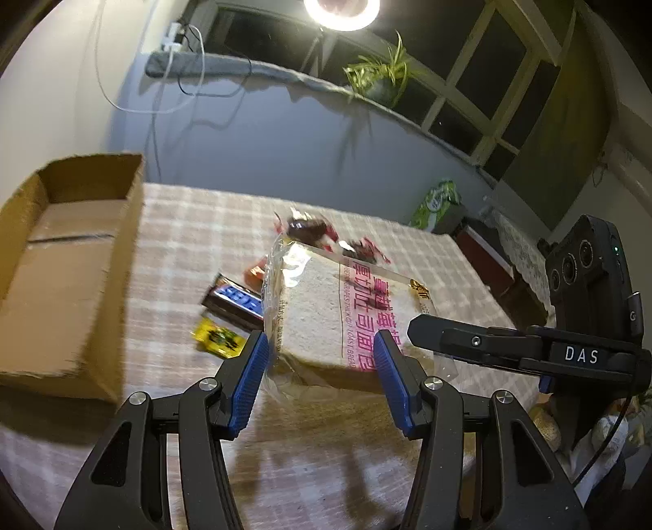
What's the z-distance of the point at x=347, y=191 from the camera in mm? That's 873 mm.
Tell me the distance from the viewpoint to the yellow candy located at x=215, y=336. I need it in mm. About 175 mm.
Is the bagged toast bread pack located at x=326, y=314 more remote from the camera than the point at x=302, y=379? Yes
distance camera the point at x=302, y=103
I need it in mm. Close to 601 mm.
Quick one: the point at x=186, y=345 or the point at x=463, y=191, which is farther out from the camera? The point at x=463, y=191 is more distant.
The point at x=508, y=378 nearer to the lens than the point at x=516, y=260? Yes
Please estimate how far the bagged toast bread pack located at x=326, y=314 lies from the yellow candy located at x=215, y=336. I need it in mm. It comes to 99 mm.
